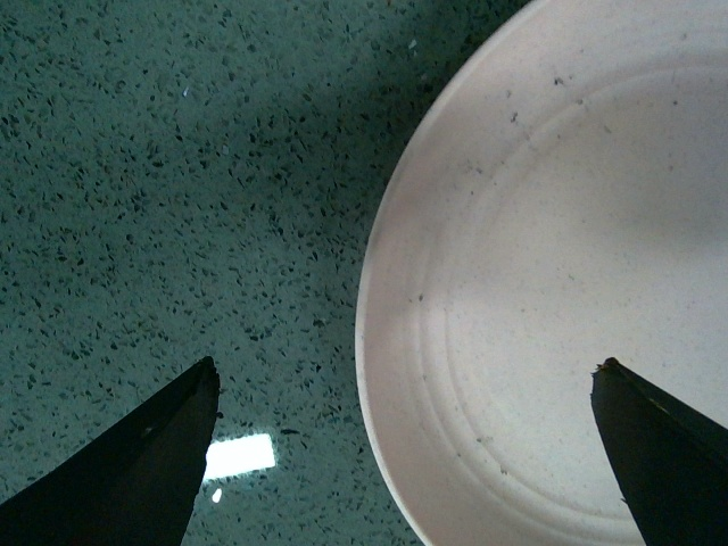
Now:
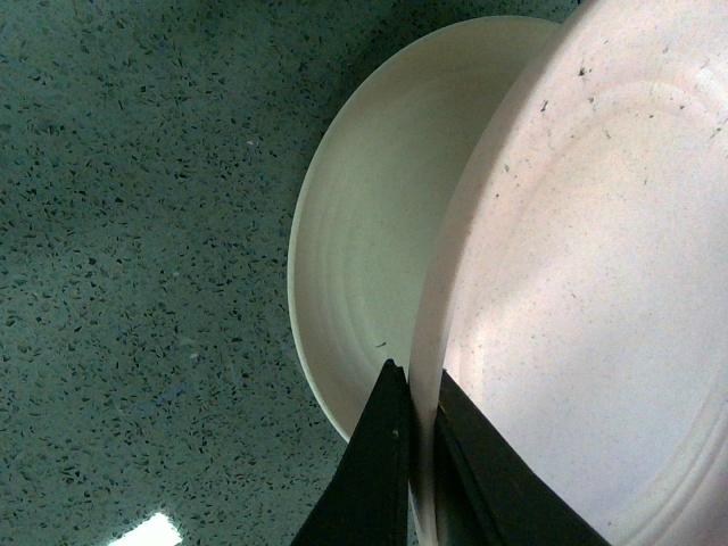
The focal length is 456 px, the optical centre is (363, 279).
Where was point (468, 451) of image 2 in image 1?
on the gripper
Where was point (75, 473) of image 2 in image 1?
out of view
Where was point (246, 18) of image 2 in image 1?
out of view
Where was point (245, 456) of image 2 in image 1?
out of view
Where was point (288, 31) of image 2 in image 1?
out of view
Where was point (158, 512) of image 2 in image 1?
out of view
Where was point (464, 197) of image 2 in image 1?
moved
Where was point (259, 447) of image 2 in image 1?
out of view
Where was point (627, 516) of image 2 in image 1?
out of view
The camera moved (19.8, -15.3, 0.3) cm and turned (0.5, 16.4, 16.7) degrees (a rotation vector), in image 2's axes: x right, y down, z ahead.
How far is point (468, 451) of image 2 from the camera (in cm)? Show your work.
Match in image 1: it moves with the camera, so can't triangulate
Estimated depth ≈ 7.2 cm
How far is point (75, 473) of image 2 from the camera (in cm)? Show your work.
Match in image 1: out of view, so can't triangulate
Estimated depth ≈ 17.9 cm
